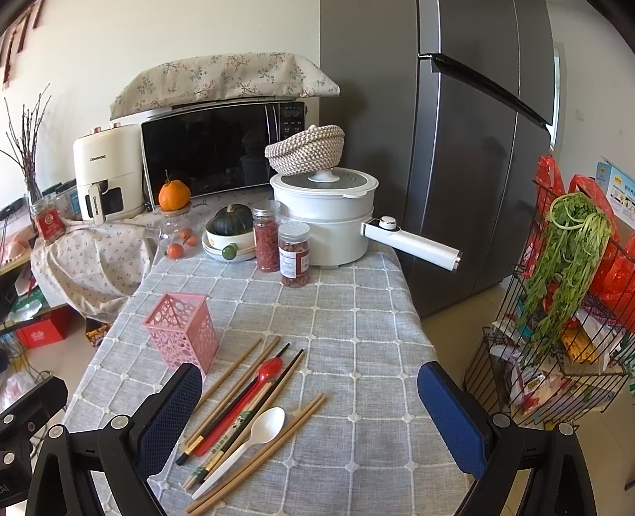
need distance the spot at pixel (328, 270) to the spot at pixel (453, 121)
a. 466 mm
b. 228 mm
a

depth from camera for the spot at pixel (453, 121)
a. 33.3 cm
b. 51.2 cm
b

